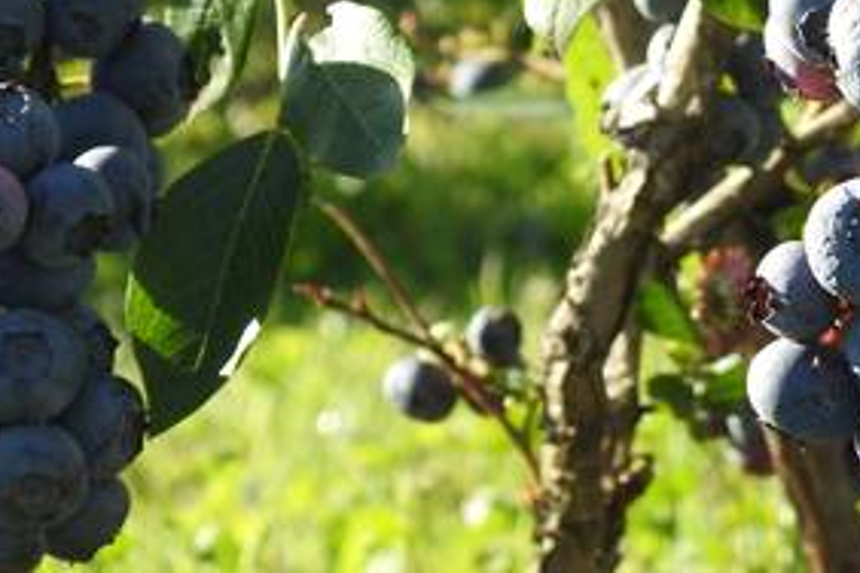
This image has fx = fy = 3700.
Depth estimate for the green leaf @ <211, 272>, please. 47.1cm, roughly.
